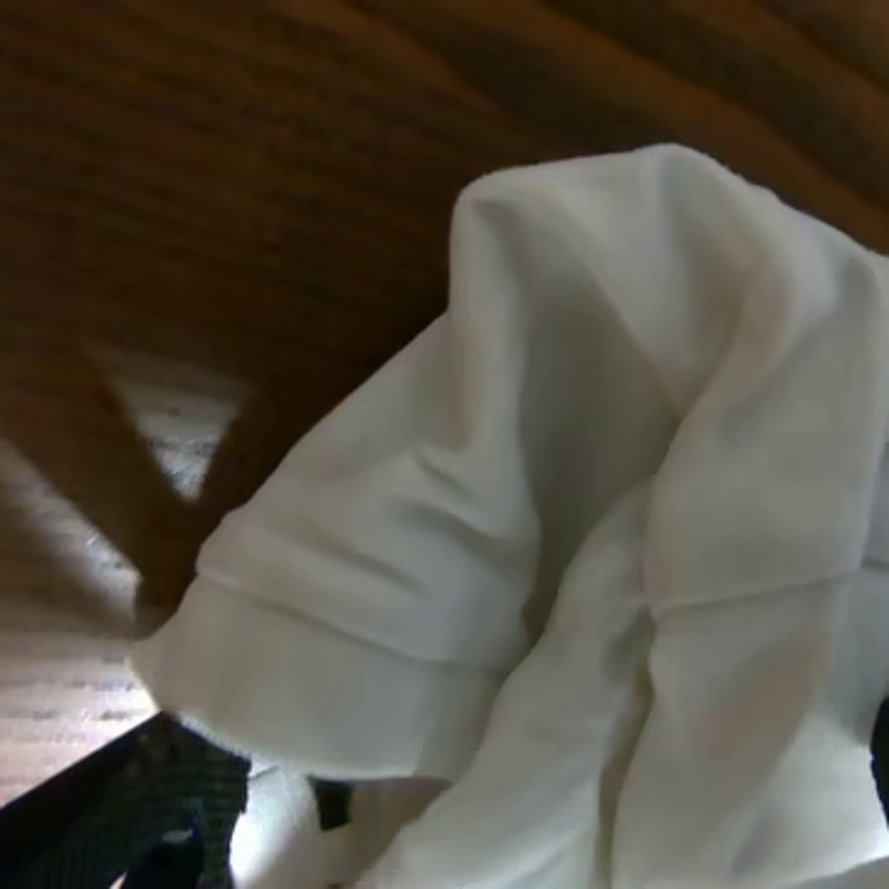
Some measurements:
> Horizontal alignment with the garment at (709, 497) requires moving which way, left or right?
right
